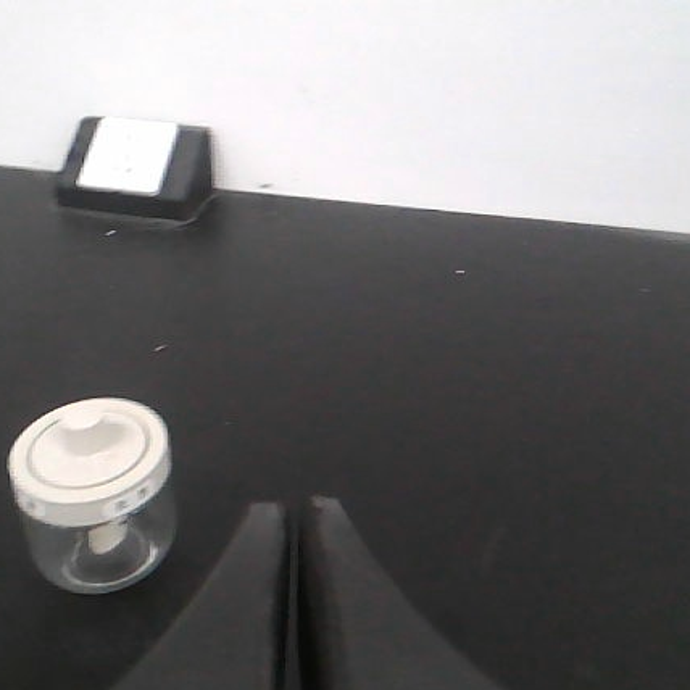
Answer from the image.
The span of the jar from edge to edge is 75 millimetres.
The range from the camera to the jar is 385 millimetres.
